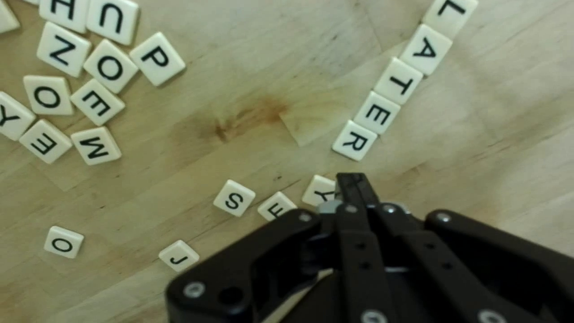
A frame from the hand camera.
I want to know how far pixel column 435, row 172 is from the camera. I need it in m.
Around 0.195 m.
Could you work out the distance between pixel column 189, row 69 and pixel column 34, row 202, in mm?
Around 124 mm.
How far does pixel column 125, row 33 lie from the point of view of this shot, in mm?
Around 147 mm.
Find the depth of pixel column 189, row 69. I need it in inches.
Around 6.3 in.
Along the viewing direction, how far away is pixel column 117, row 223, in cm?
Around 20.1 cm.
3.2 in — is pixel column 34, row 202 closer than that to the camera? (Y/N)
N.
